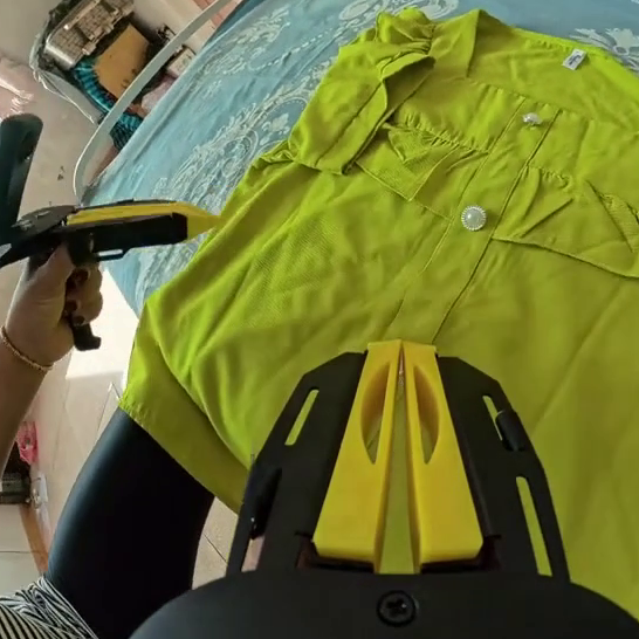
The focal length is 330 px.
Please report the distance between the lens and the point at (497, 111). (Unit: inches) 13.8 in
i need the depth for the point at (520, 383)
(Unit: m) 0.256 m
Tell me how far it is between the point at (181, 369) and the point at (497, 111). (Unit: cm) 57.9 cm
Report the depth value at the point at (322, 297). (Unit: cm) 39.7 cm
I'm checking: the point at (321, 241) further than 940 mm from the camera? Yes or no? no
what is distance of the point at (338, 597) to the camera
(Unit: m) 0.042 m
